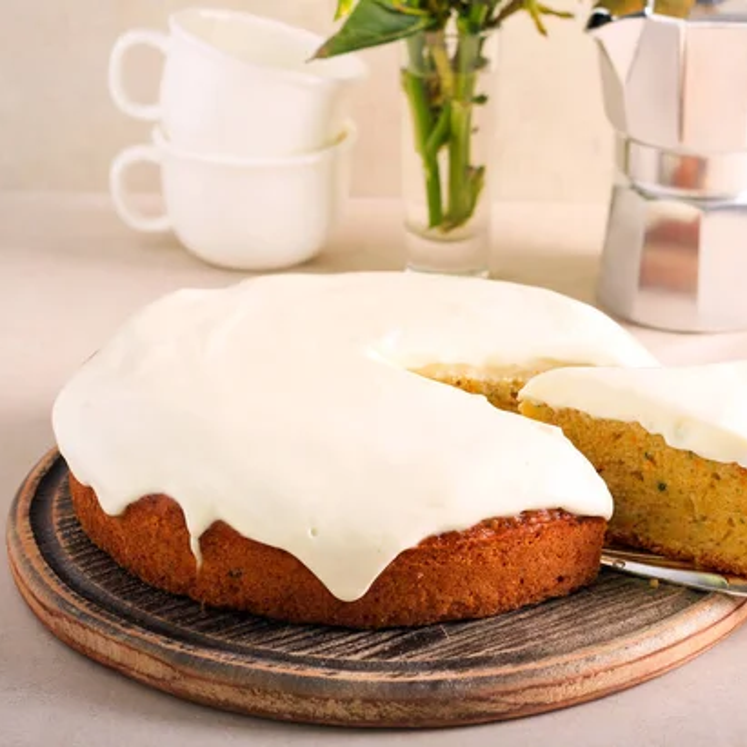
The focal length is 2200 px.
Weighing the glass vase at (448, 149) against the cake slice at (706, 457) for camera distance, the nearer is the cake slice.
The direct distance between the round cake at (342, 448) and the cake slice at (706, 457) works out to 5.5 inches.
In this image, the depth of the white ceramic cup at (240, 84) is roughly 42.1 inches.
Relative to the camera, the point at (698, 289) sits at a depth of 42.0 inches.
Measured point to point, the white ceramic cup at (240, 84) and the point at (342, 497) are 13.2 inches apart.
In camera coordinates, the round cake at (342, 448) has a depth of 31.9 inches.
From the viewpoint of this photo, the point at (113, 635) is 31.3 inches away.
